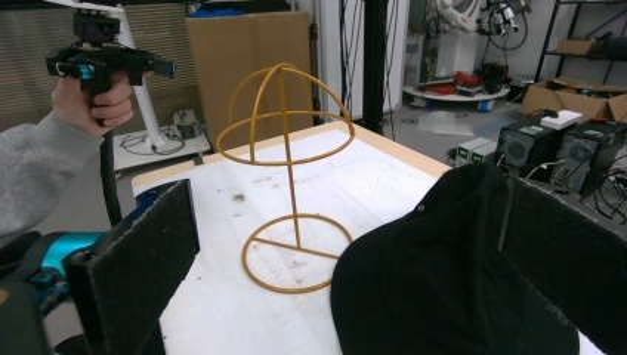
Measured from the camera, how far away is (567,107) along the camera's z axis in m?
2.22

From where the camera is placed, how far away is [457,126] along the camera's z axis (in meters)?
2.58

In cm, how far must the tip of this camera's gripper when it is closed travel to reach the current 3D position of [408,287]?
21.8

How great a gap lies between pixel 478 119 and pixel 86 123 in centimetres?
284.5

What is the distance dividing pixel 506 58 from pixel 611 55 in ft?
2.95

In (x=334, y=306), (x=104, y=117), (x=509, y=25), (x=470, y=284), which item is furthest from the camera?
(x=509, y=25)

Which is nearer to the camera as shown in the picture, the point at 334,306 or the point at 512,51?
the point at 334,306

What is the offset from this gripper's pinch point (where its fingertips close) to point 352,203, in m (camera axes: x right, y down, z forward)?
(0.058, 0.039, 0.439)

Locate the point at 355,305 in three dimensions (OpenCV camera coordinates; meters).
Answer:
(0.046, 0.141, 0.352)

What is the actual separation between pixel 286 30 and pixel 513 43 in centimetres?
232.6

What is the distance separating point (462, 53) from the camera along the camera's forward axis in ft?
9.73

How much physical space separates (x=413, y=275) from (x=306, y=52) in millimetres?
2121

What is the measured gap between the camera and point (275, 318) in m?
0.36

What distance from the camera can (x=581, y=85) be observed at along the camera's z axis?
2.39 meters

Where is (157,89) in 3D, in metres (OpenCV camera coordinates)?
(-1.188, -0.667, 2.439)

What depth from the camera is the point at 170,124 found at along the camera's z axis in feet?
8.37

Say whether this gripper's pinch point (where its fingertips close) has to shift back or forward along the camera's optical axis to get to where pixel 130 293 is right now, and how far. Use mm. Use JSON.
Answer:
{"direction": "back", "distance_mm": 50}

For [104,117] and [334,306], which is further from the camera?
[104,117]

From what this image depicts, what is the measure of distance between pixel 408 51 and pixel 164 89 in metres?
2.17

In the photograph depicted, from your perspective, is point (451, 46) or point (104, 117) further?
point (451, 46)

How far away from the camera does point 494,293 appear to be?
279 millimetres

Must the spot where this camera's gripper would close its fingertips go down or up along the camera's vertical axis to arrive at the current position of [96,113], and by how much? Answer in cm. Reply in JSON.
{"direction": "up", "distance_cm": 9.5}

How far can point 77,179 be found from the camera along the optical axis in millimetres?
2075

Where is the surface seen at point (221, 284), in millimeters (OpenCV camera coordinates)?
(-118, 138, 410)

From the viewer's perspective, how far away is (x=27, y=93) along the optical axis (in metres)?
2.15

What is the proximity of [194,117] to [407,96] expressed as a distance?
201.8 centimetres

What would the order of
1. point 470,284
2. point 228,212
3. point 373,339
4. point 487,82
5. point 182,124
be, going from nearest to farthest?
point 470,284
point 373,339
point 228,212
point 182,124
point 487,82
